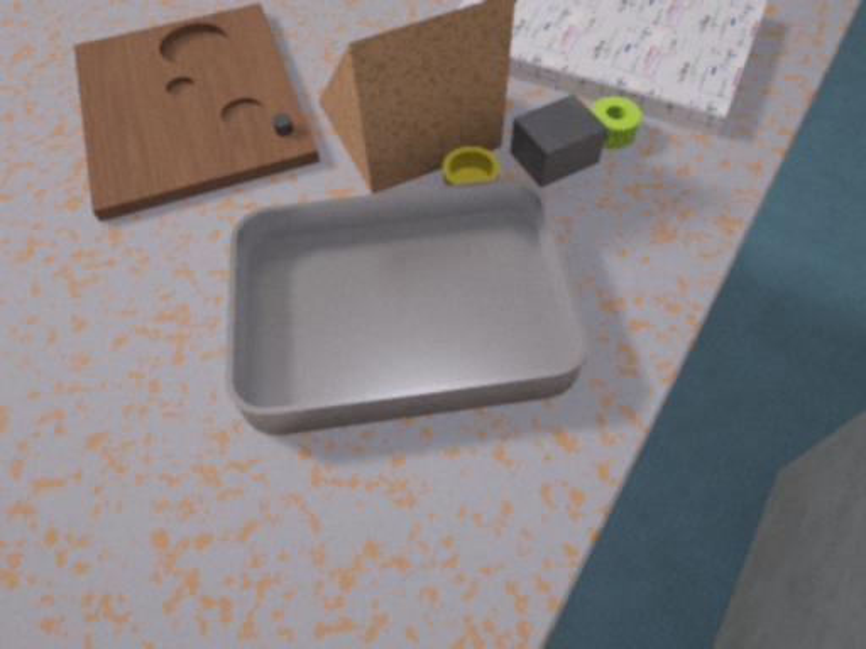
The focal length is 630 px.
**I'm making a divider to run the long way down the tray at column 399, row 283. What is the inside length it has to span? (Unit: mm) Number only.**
166

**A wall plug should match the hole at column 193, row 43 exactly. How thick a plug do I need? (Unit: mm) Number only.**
49

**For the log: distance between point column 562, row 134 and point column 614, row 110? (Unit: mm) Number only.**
59

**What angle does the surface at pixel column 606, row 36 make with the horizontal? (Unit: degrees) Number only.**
0

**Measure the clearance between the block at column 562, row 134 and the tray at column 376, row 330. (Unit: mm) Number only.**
22

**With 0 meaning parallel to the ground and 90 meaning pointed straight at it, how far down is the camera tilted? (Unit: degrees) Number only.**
59

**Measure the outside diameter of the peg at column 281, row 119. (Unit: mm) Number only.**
12

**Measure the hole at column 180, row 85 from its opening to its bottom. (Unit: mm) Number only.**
5

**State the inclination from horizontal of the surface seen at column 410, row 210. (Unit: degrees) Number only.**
90

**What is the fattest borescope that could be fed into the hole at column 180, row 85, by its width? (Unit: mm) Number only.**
20

